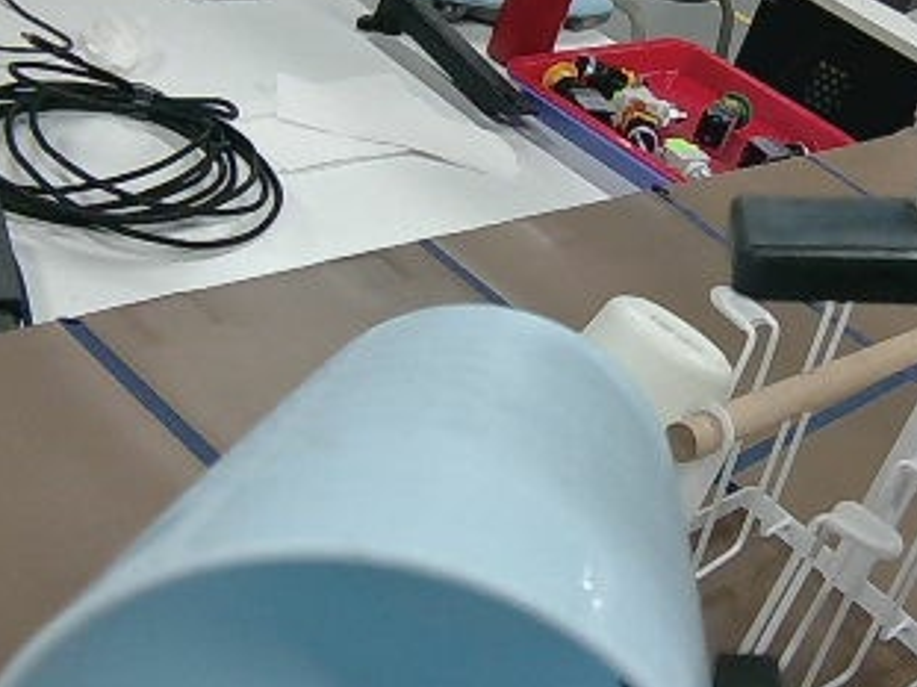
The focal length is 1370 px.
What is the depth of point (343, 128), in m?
1.105
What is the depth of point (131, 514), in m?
0.562
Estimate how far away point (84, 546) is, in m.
0.540
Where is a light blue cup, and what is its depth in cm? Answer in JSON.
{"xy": [367, 647], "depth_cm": 17.3}
